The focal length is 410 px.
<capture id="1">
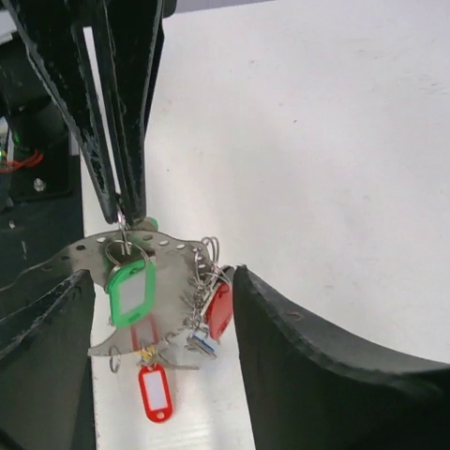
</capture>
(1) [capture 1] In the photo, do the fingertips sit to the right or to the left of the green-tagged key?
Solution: right
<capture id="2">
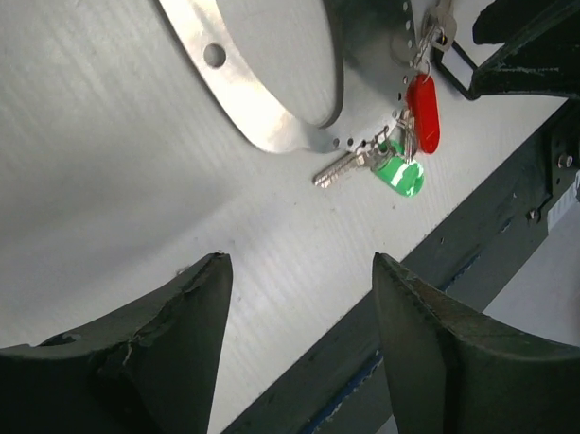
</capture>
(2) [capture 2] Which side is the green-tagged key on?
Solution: right
